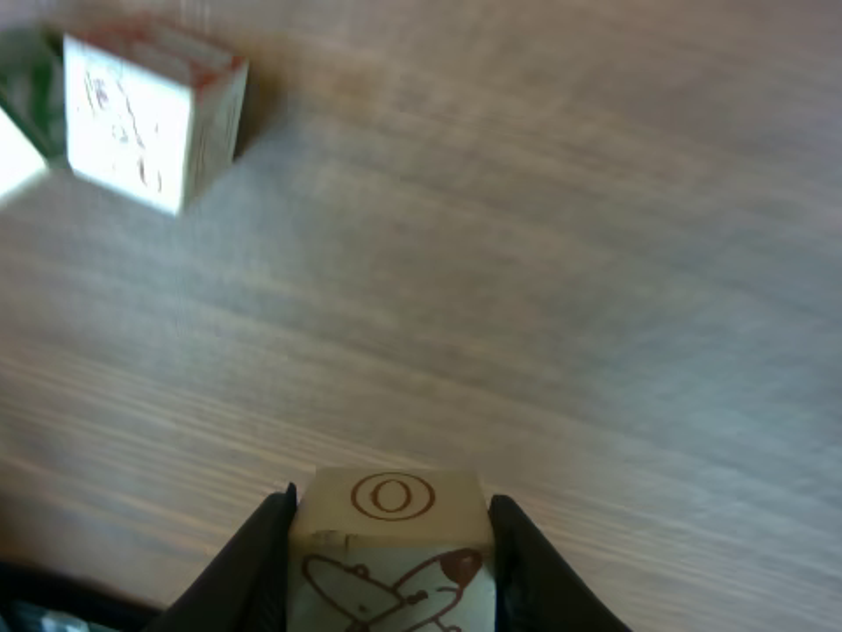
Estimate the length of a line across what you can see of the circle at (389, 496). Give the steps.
True size ~ 1.3 cm
Opposite edges: (351, 496), (434, 496)
Size in pixels = 434 - 351 = 83 px
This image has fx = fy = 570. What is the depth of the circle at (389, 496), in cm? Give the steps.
Distance = focal length * true size / size in pixels = 570 * 1.3 / 83 = 8.9 cm
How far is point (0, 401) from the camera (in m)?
0.253
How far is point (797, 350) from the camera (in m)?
0.161
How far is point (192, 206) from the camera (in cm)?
17.1
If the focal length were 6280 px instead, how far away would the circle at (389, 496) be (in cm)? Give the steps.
Distance = focal length * true size / size in pixels = 6280 * 1.3 / 83 = 98.4 cm
